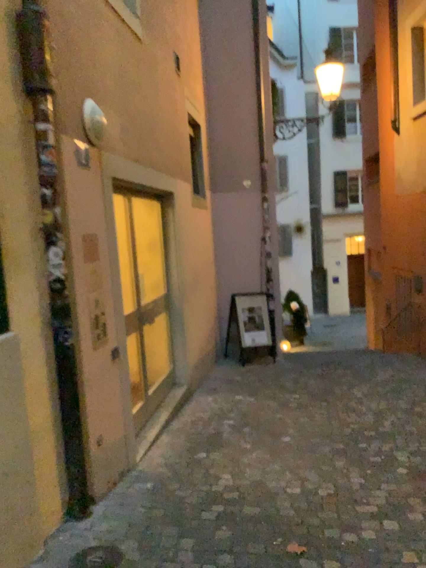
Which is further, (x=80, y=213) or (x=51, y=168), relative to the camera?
(x=80, y=213)

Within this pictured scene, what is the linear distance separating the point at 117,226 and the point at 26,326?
4.56ft

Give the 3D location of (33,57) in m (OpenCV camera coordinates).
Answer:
(-0.95, -1.17, 2.51)

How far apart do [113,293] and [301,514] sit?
6.26 ft

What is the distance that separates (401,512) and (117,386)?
6.49ft

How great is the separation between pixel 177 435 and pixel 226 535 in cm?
183

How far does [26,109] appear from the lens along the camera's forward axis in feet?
8.09

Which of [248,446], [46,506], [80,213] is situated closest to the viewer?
[46,506]

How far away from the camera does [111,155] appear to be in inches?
139

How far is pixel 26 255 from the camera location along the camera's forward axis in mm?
2434

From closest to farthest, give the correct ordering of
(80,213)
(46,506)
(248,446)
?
(46,506) < (80,213) < (248,446)

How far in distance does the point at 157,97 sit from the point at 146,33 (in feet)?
1.92

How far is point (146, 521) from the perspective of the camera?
2.70 meters

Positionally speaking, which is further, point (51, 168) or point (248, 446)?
point (248, 446)

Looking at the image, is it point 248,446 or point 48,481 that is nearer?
point 48,481

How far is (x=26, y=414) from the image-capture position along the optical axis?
2365 mm

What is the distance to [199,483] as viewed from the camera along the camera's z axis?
3229 millimetres

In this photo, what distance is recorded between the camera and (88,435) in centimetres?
295

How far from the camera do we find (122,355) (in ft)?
11.7

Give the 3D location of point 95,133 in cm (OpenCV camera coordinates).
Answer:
(-75, -93, 305)

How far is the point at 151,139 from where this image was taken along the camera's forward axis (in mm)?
4590

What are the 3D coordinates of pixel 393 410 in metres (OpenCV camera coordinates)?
(1.82, 1.34, 4.77)

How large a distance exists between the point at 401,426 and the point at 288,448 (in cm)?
117
